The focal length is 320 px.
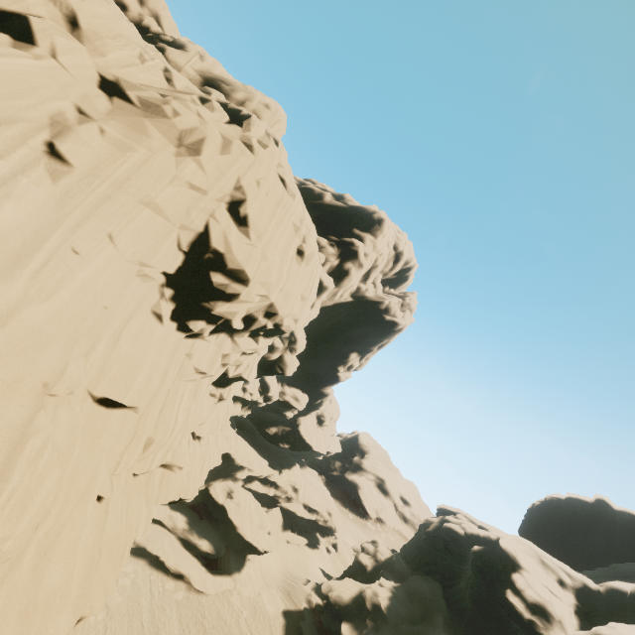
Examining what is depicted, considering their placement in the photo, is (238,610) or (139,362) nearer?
(139,362)

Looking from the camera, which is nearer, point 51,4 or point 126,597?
point 51,4

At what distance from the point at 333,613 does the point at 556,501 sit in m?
43.0

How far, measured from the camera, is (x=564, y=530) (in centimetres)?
4859

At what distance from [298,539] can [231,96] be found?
56996 millimetres

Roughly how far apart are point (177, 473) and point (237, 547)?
26465 mm

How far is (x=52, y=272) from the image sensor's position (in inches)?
323

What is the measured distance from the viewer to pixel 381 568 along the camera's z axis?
3906 cm

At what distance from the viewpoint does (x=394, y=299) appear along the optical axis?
150 ft

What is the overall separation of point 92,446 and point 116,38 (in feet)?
54.9

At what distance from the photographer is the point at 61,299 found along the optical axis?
845cm

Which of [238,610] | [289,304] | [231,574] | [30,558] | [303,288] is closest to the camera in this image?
[30,558]

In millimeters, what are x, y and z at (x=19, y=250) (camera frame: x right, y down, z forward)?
(-6661, -1496, 7094)

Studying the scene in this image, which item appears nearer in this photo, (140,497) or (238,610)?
(140,497)

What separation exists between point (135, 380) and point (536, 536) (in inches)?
2651

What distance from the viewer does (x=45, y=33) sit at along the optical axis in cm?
1068

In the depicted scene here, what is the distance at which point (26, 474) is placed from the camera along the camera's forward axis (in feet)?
17.9

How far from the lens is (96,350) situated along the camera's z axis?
10.1m

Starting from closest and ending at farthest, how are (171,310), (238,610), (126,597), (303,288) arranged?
(171,310)
(303,288)
(126,597)
(238,610)

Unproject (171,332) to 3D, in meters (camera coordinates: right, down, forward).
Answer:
(-6.21, 0.65, 13.48)

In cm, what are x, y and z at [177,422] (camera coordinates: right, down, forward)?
(-579, 432, 1309)

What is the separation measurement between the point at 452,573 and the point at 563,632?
12.7 m

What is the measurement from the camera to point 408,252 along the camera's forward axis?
153 ft
